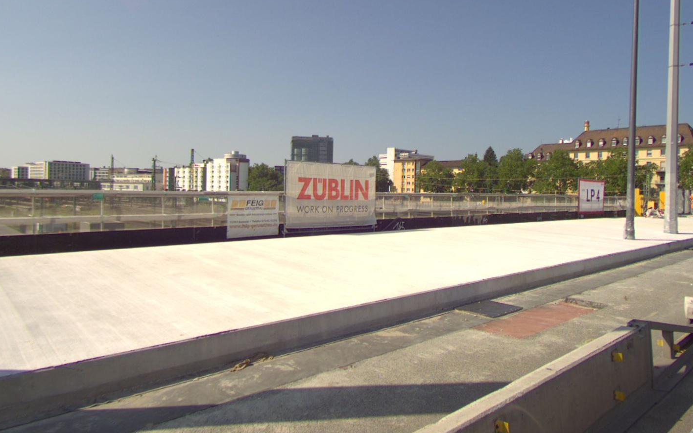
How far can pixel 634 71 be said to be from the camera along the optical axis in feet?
47.7

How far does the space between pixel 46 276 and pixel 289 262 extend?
11.6 feet

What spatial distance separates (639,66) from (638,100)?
0.96 meters

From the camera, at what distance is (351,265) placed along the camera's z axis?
8.15 meters

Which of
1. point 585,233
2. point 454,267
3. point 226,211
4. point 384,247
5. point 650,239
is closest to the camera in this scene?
point 454,267

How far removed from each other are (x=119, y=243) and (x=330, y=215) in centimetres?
568

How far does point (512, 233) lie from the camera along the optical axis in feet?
47.6

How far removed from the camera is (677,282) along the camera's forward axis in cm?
862

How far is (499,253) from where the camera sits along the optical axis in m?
10.2

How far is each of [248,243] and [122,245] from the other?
8.29ft

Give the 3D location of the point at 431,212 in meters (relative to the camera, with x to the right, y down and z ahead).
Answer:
(2.87, -0.16, 16.71)

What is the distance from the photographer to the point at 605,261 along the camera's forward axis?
1072cm

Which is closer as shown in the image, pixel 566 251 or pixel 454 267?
pixel 454 267

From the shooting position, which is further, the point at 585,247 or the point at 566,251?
the point at 585,247

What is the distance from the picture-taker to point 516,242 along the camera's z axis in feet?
40.2

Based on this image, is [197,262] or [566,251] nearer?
[197,262]

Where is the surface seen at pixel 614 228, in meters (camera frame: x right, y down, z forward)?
(9.20, 0.39, 17.38)

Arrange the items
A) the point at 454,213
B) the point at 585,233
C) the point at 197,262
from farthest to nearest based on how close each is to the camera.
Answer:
1. the point at 454,213
2. the point at 585,233
3. the point at 197,262

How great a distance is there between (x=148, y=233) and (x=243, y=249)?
2299 millimetres

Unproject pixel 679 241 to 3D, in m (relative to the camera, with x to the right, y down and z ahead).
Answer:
(9.51, 0.68, 14.60)

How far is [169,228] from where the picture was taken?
408 inches

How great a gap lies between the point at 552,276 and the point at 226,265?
5.75 m

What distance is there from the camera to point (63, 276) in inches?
252
